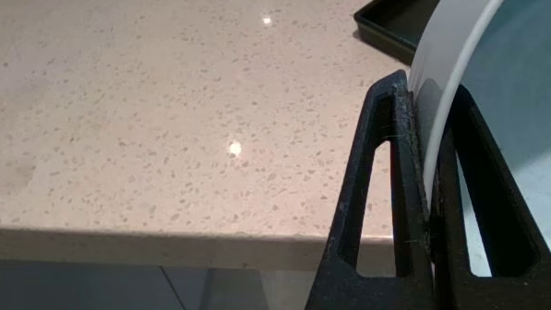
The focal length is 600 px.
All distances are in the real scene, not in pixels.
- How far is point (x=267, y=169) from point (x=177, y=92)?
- Approximately 9.1 centimetres.
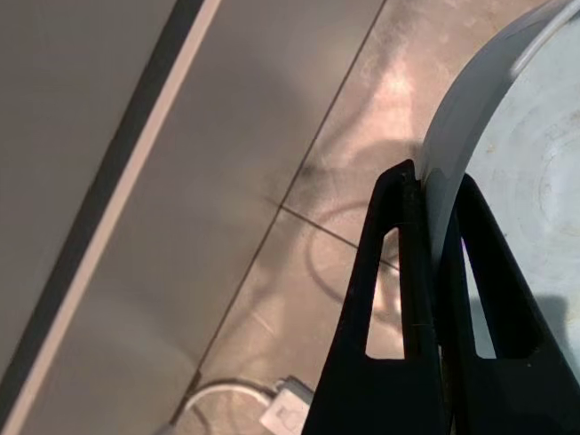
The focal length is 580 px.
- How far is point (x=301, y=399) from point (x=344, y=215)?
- Approximately 22.6 centimetres.
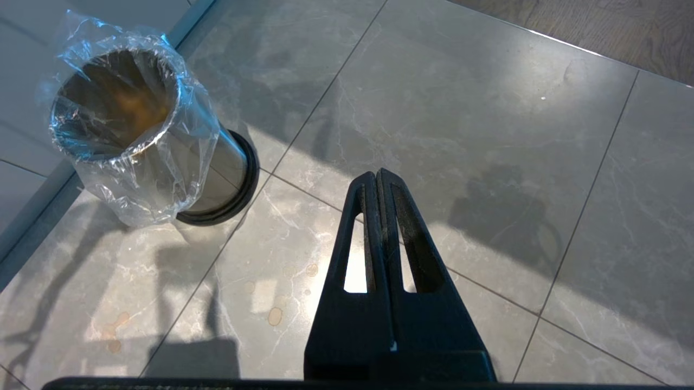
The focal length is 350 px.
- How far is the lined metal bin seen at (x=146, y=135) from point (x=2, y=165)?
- Approximately 34.9 centimetres.
